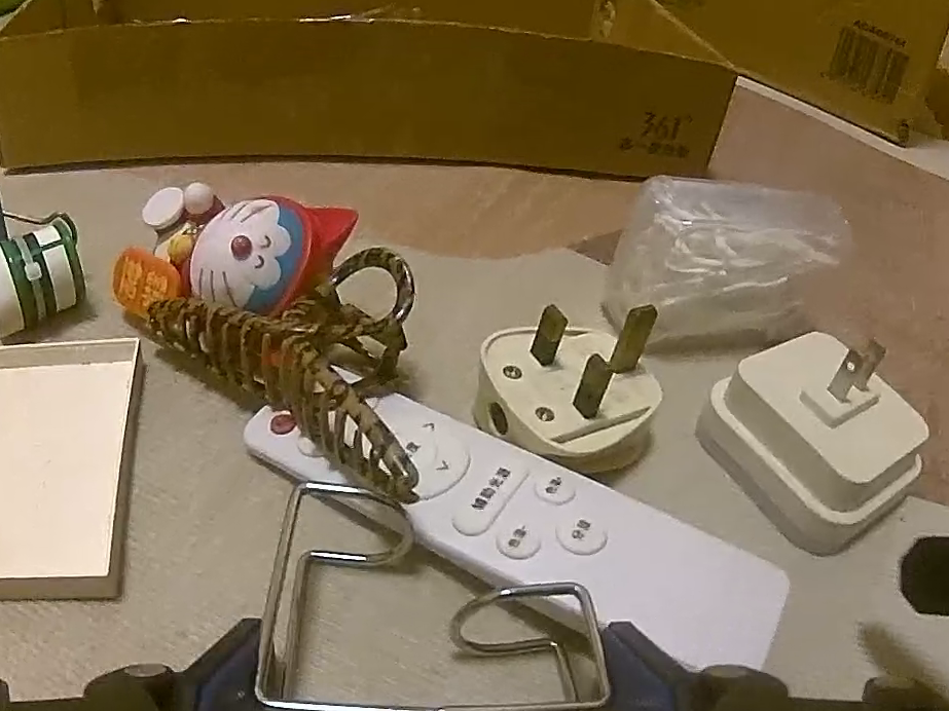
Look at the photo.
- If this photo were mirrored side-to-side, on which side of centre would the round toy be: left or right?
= right
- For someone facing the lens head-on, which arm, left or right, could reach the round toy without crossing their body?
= right
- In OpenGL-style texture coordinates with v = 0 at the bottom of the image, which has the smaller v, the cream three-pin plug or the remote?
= the remote
